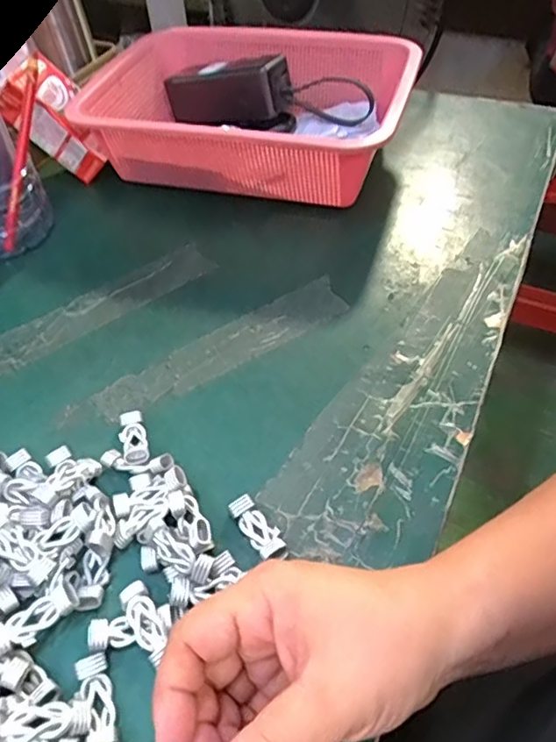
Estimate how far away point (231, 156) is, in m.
0.523
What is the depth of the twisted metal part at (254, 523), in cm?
32.3
